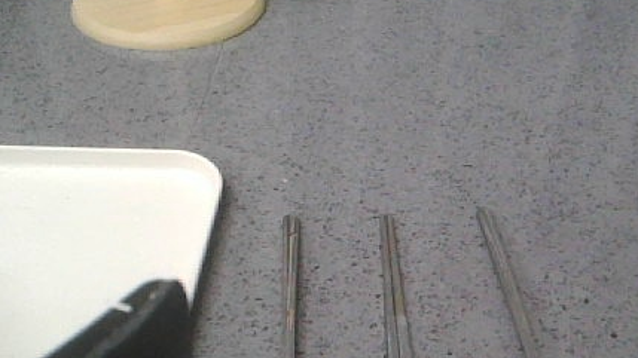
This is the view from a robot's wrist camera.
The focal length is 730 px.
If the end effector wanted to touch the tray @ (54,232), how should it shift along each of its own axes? Left: 19.5 cm, down: 11.9 cm and forward: 24.8 cm
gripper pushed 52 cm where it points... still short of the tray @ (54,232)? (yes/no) No
